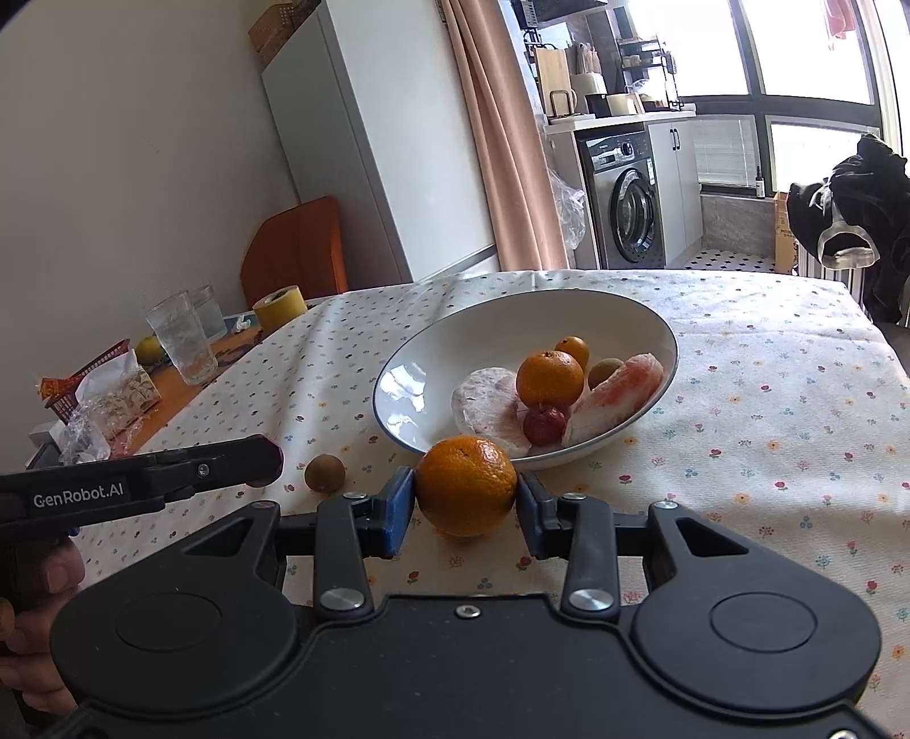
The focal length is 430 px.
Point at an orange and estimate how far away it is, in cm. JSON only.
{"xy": [466, 481], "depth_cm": 12.5}
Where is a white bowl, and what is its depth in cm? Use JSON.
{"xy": [497, 332], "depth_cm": 35.7}
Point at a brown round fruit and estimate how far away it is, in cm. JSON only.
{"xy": [323, 476], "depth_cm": 25.8}
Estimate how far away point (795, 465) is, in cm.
17.9
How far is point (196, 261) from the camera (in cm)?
115.2
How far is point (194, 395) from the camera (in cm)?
49.1
